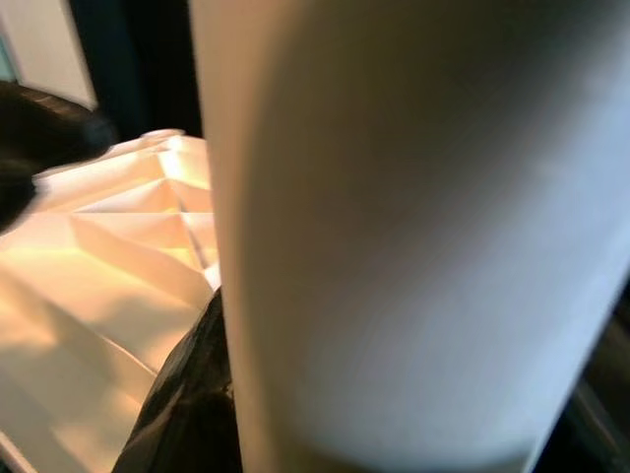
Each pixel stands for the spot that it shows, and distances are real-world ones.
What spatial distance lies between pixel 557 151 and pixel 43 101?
13.1 centimetres

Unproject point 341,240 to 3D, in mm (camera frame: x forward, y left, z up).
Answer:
(46, -3, -1)

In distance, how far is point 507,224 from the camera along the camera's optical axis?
4.5 cm

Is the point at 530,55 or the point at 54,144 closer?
the point at 530,55

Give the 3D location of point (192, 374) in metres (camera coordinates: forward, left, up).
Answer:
(0.063, 0.019, -0.023)

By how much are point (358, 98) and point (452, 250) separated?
0.020m

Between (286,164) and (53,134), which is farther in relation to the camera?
(53,134)

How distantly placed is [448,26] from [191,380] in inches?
2.31

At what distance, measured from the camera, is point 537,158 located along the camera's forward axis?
0.042 metres

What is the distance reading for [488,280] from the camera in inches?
1.87

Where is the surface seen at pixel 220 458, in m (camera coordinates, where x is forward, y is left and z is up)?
(0.060, 0.014, -0.034)

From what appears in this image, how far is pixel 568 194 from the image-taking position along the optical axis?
0.143 ft

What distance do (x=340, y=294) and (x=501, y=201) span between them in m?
0.021

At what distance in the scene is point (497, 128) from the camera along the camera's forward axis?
40 mm

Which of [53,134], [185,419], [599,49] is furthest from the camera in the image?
[53,134]

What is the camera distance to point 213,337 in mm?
67

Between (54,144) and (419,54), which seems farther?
(54,144)

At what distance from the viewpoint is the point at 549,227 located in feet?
0.148

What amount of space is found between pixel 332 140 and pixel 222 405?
43mm

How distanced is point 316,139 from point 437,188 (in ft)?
0.046

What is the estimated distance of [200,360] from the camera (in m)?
0.064

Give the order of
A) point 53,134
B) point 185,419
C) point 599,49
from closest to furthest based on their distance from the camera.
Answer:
point 599,49, point 185,419, point 53,134

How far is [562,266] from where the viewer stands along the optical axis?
0.155 ft
